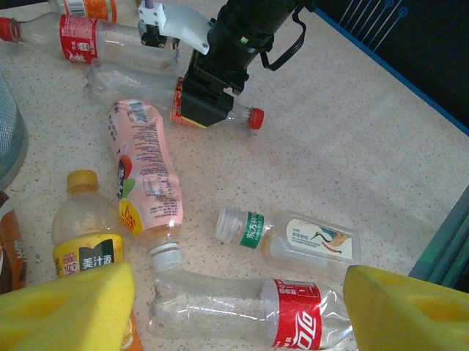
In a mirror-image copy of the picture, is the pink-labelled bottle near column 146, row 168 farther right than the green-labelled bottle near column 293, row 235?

Yes.

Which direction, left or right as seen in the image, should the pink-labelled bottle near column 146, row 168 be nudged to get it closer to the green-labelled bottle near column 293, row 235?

Right.

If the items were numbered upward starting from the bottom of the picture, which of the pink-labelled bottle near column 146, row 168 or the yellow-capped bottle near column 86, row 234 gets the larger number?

The pink-labelled bottle.

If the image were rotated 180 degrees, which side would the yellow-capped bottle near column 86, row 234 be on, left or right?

Right.

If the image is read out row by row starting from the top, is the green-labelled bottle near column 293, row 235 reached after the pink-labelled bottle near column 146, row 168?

Yes.

